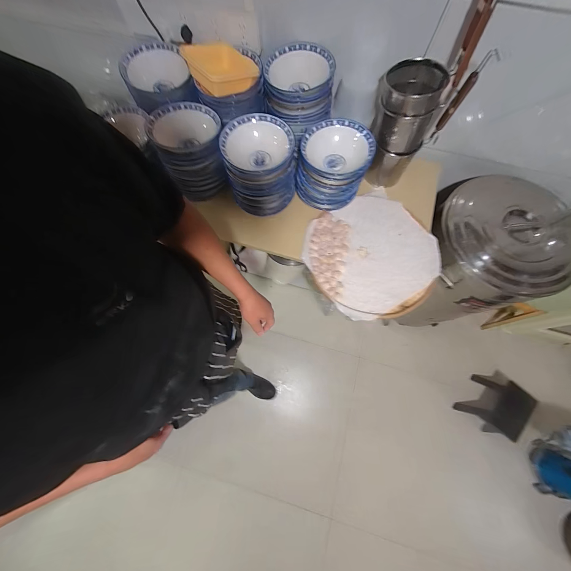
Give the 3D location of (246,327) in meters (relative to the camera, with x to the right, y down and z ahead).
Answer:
(-0.233, 0.249, 1.444)

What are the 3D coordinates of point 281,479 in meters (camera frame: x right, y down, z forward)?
(-0.021, 1.018, 1.280)

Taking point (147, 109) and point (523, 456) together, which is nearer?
point (147, 109)

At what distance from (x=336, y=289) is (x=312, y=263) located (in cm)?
11.1

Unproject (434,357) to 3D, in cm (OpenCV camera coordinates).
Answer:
(84.5, 40.8, 138.0)

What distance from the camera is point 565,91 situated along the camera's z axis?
0.673m

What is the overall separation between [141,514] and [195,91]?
7.311ft

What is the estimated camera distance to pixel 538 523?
3.609 ft

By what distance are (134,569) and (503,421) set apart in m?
2.145

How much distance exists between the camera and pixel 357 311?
2.392 ft

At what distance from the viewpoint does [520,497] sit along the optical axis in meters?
1.147

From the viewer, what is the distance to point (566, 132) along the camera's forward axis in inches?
29.28

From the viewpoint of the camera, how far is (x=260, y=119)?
64.6 cm

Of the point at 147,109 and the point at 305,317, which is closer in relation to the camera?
the point at 147,109

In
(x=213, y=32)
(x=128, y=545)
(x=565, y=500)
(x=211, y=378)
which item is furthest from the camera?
(x=128, y=545)

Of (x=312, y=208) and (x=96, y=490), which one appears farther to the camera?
(x=96, y=490)

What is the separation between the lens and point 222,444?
1383 mm

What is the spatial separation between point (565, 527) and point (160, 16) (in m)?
2.410

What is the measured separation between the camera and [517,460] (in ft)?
3.960

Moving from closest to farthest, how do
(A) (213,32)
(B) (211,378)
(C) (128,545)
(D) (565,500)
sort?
1. (B) (211,378)
2. (A) (213,32)
3. (D) (565,500)
4. (C) (128,545)

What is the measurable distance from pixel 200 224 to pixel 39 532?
7.131 feet

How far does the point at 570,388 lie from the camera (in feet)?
4.270

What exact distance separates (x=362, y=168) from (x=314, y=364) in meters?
1.056
